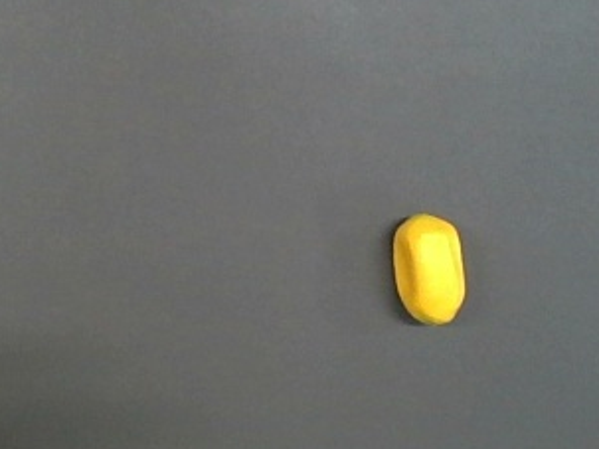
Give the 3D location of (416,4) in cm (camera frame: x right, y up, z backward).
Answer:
(8.4, 16.2, -57.9)

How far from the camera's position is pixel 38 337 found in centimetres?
57.2

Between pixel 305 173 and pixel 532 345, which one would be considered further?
pixel 532 345

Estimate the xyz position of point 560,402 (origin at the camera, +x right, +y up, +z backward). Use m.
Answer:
(0.203, -0.140, -0.637)

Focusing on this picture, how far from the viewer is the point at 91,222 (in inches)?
22.30

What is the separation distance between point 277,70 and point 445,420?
0.305 meters

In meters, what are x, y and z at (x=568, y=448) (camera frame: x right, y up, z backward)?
(0.211, -0.178, -0.643)

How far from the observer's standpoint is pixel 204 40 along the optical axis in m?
0.561

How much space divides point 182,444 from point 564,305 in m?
0.317

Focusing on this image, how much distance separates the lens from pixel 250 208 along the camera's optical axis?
1.909ft

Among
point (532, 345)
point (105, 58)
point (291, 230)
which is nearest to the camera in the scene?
point (105, 58)

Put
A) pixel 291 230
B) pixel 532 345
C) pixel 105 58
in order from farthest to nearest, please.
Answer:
pixel 532 345 → pixel 291 230 → pixel 105 58

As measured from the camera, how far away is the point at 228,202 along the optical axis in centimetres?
57.9

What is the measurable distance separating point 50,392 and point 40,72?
0.249 metres

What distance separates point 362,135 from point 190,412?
9.96 inches

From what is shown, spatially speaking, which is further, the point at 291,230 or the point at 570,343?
the point at 570,343

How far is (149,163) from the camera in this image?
567mm

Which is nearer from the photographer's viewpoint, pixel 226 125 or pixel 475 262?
pixel 226 125

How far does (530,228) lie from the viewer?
61.4cm

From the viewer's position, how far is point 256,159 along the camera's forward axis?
578 mm

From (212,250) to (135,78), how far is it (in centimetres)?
14.3

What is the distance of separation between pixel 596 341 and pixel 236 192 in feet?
1.001

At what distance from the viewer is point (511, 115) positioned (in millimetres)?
601
